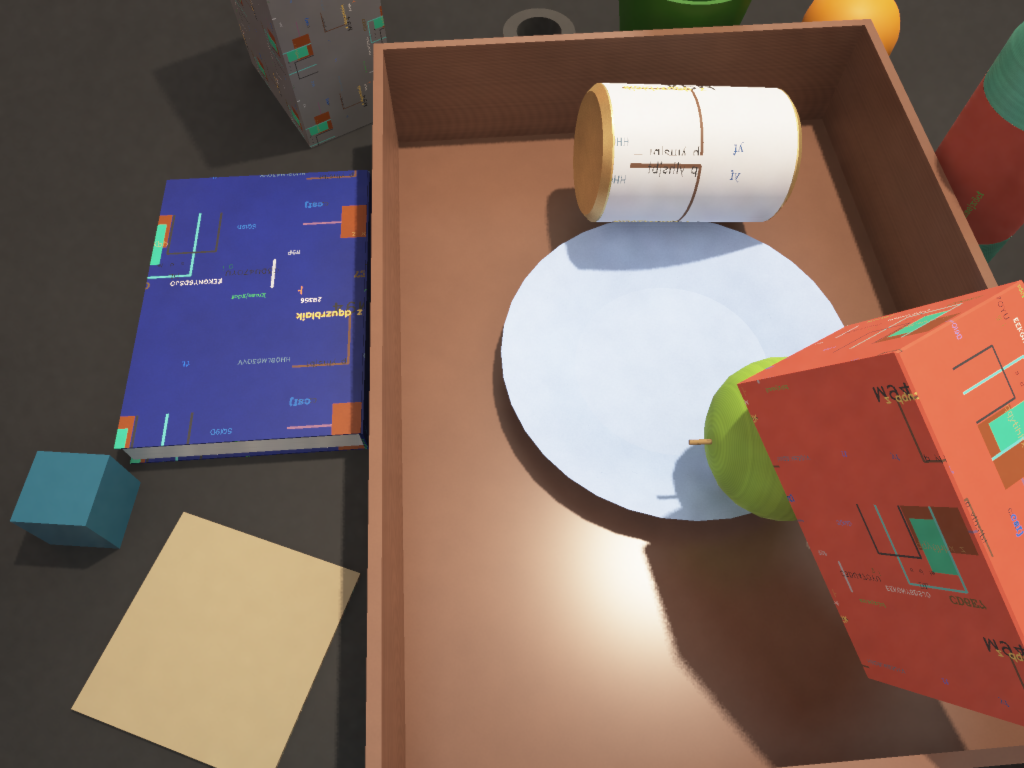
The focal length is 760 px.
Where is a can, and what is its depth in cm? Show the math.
Position in the image: (685, 153)
Opposite edges: (573, 152), (801, 152)
Size in pixels = 801 - 573 = 228 px
Actual size ≈ 12.4 cm
Depth = focal length × actual size / size in pixels = 760 × 12.4 / 228 = 41.3 cm
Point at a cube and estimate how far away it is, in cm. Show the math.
Position in the image: (76, 500)
Opposite edges: (61, 544), (90, 454)
Size in pixels = √((90 - 61)² + (544 - 454)²) = 95 px
Actual size ≈ 4.8 cm
Depth = focal length × actual size / size in pixels = 760 × 4.8 / 95 = 38.4 cm
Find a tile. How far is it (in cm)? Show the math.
Position in the image: (220, 646)
Opposite edges: (131, 604), (313, 683)
Size in pixels = √((313 - 131)² + (683 - 604)²) = 198 px
Actual size ≈ 9.7 cm
Depth = focal length × actual size / size in pixels = 760 × 9.7 / 198 = 37.2 cm
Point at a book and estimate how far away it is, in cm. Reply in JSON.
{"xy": [254, 320], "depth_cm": 42.2}
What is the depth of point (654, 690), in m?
0.346
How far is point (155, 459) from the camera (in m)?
0.402
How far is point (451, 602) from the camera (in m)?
0.365
